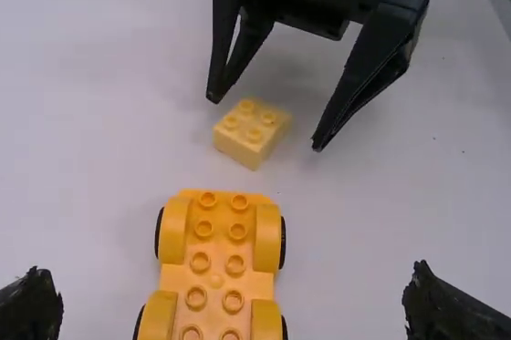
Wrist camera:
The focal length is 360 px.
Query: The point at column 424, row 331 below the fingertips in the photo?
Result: Yes.
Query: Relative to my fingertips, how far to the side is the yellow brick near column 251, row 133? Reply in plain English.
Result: To be in line with the yellow brick near column 251, row 133, the fingertips should slide 1.4cm right.
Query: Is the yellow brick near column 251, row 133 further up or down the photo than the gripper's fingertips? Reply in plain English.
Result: The yellow brick near column 251, row 133 is further up in the photo.
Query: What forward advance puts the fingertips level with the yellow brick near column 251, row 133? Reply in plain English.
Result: Along the tool axis, the yellow brick near column 251, row 133 sits beyond the tool tip by 12.5cm.
